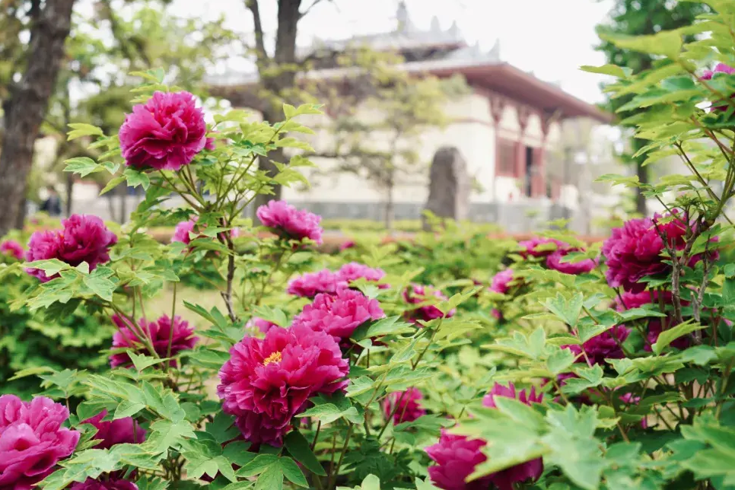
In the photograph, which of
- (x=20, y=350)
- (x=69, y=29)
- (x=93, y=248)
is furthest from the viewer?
(x=69, y=29)

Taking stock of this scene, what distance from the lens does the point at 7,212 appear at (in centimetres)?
534

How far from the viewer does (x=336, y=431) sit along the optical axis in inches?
48.7

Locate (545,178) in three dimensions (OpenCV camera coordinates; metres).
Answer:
(6.80, -2.53, 24.25)

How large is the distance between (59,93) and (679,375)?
629 inches

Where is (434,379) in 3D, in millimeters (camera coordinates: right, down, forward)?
(208, 420, 1981)

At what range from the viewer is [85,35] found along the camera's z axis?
14.8 metres

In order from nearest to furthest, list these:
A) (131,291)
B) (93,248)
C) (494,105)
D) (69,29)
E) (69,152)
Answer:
(93,248) < (131,291) < (69,29) < (69,152) < (494,105)

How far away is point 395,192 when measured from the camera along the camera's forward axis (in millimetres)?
19437

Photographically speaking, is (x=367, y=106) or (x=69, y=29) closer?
(x=69, y=29)

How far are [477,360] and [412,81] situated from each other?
13.1 m

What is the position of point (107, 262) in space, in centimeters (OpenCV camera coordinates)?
(-58, 4, 142)

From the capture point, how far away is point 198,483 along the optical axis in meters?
1.20

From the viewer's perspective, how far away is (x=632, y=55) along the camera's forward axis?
852 cm

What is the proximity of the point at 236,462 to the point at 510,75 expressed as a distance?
17.0 meters

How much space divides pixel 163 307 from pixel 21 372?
16.4ft

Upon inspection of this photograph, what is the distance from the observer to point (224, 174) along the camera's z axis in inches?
58.8

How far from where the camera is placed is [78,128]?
4.73 ft

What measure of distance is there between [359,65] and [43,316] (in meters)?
12.3

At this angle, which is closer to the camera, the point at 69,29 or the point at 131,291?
the point at 131,291

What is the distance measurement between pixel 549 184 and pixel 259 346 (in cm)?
2493

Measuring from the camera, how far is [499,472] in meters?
0.77

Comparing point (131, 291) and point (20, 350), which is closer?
point (131, 291)
